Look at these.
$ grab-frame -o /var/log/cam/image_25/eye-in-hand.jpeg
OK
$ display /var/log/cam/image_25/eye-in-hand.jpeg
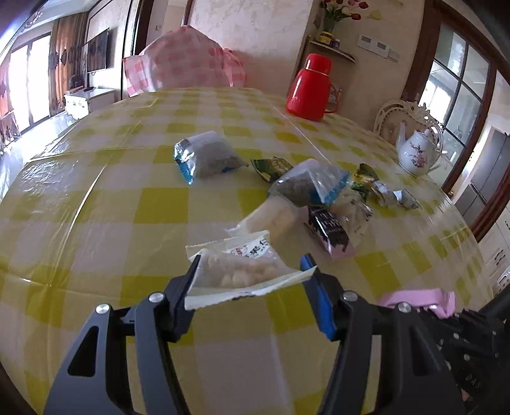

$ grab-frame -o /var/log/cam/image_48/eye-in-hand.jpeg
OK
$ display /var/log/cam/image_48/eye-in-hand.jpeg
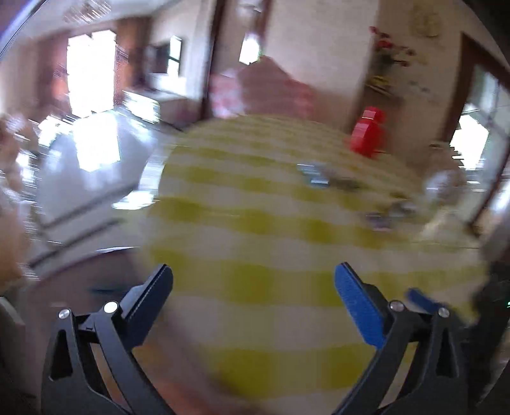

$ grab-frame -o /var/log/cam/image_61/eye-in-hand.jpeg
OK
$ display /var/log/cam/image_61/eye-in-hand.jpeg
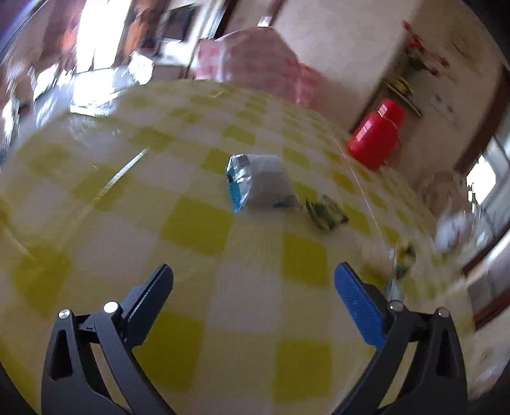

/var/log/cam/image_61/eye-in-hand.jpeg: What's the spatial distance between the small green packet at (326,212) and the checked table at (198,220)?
roughly 162 millimetres
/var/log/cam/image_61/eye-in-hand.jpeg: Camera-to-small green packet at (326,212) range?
roughly 246 millimetres
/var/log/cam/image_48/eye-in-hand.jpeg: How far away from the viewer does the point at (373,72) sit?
roughly 1022 millimetres
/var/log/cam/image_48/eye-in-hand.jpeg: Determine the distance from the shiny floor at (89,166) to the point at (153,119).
roughly 1347 millimetres
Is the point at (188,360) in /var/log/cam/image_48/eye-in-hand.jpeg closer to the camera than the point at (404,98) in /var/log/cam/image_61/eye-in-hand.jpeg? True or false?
true
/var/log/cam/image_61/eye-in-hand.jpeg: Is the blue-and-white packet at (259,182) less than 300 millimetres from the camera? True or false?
true
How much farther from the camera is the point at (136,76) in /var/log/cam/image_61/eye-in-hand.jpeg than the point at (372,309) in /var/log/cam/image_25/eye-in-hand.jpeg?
2294 millimetres
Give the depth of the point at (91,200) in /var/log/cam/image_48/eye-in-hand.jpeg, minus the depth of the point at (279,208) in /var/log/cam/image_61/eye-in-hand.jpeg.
1038 millimetres
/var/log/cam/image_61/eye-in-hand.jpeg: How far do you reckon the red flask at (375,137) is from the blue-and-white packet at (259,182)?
roughly 507 millimetres
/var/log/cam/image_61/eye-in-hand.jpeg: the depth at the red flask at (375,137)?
roughly 496 millimetres
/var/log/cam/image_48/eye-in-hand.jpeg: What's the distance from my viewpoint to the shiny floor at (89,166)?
roughly 1628 millimetres
